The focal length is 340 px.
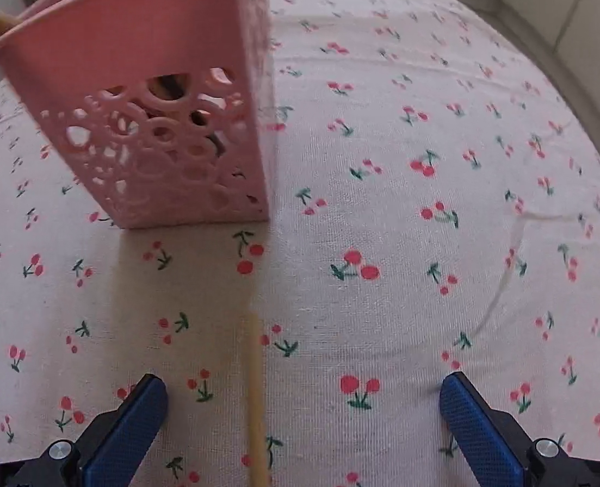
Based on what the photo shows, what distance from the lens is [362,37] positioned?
0.651ft

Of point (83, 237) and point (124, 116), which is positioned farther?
point (83, 237)

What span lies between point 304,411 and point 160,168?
92mm

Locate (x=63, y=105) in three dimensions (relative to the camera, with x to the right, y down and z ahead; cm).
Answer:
(-6.5, -4.1, 7.0)

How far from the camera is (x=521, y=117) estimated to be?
17.0 cm

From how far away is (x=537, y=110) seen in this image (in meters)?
0.177

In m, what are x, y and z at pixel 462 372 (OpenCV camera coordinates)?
(0.059, 0.045, 0.104)

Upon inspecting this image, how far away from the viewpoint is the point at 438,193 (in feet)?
0.458

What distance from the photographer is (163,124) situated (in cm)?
8.3

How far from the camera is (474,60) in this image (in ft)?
0.654

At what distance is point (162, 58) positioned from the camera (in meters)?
0.064

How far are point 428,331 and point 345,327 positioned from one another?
1.20 inches

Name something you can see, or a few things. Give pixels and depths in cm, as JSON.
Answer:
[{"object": "cloth", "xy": [418, 307], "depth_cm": 11.6}]

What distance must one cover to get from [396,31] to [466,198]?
0.151 metres

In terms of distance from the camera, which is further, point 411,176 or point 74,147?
point 411,176

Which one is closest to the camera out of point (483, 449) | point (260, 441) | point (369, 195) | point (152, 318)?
point (483, 449)

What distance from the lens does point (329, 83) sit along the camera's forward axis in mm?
175

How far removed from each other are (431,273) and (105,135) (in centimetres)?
12.2
